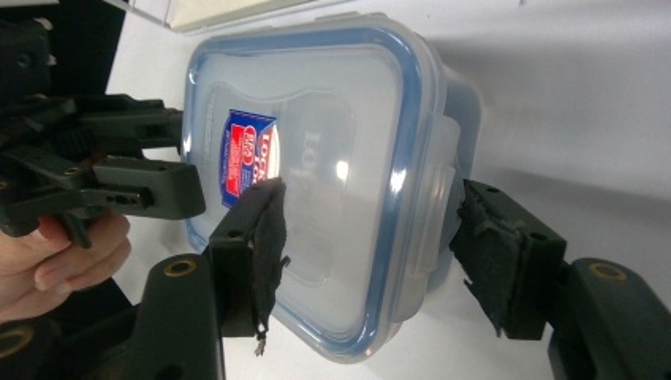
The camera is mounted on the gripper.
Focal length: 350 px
estimated depth of point (515, 219) (cm): 7.4
depth reading for point (185, 64) (cm): 31.3
depth at point (271, 341) (cm): 18.4
measured depth of point (72, 190) (cm): 13.1
point (328, 34) range from camera (cm): 8.6
point (420, 75) depth (from camera) (cm): 6.9
point (135, 184) observed depth (cm): 13.2
